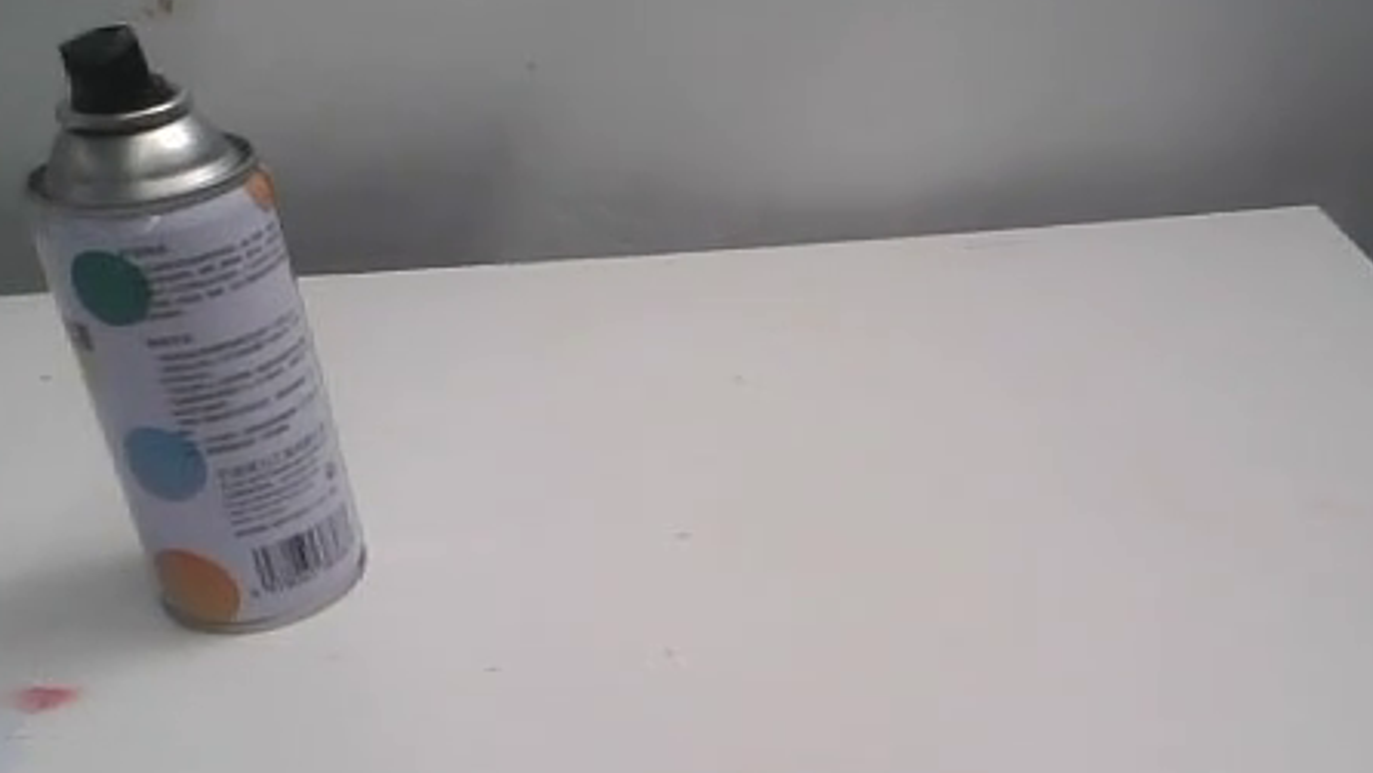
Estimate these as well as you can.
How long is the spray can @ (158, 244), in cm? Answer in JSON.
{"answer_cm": 17}
